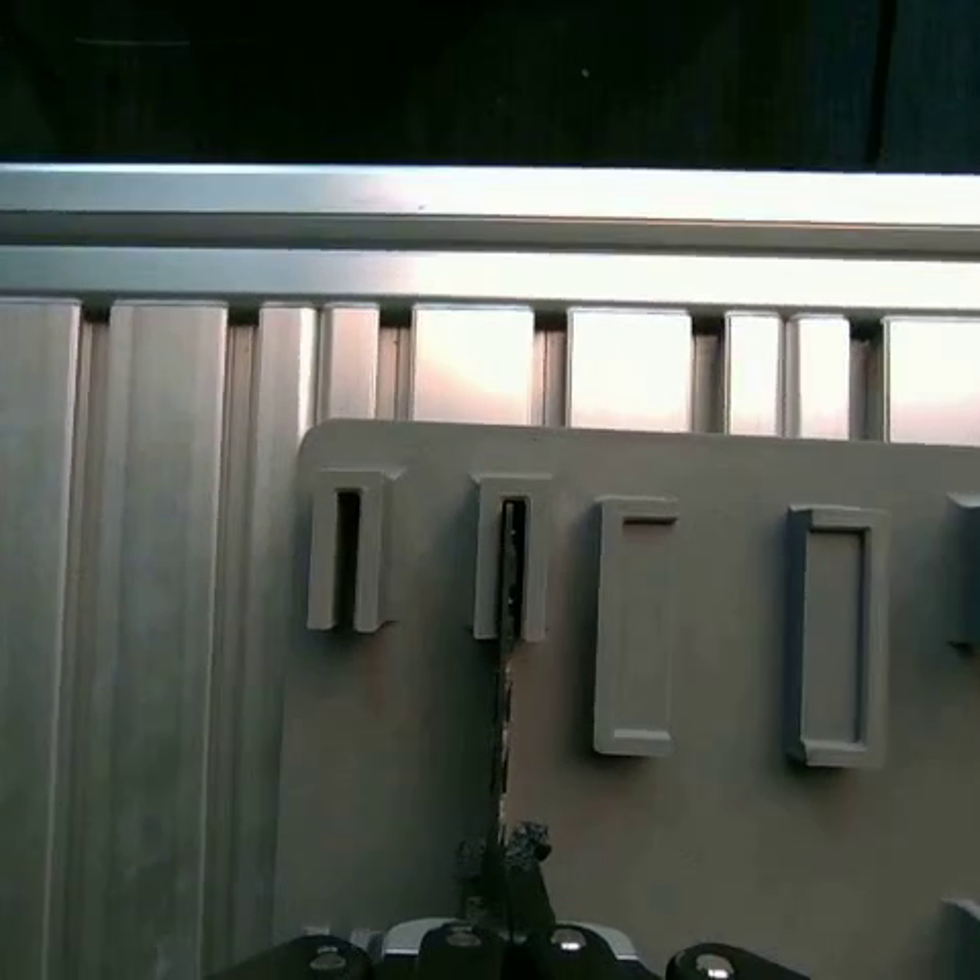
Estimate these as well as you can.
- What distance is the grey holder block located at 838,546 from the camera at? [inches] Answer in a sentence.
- Seen from the camera, the grey holder block located at 838,546 lies at a depth of 7.2 inches.
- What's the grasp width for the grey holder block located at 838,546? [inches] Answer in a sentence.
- The width across the grey holder block located at 838,546 works out to 0.8 inches.
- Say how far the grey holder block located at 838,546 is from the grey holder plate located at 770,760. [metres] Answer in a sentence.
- In the real scene, the grey holder block located at 838,546 and the grey holder plate located at 770,760 are separated by 0.050 metres, point to point.
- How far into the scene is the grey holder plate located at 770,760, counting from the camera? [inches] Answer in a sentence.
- Relative to the camera, the grey holder plate located at 770,760 sits at a depth of 7.0 inches.
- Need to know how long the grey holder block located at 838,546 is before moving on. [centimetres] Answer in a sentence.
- The real-world length of the grey holder block located at 838,546 comes to approximately 5.6 centimetres.
